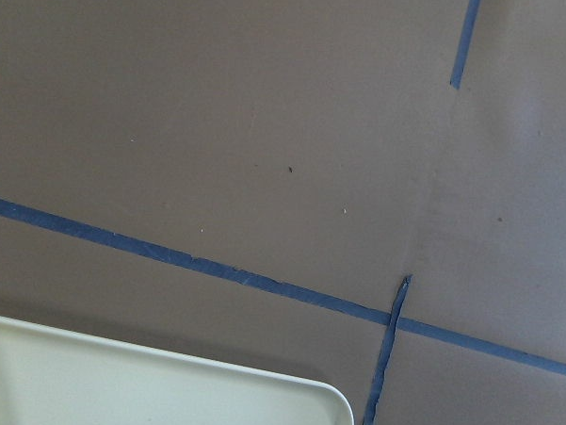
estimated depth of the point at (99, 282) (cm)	29.0
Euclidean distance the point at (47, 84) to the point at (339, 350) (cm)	27.7
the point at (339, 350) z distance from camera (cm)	33.5
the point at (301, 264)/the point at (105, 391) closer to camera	point at (105, 391)
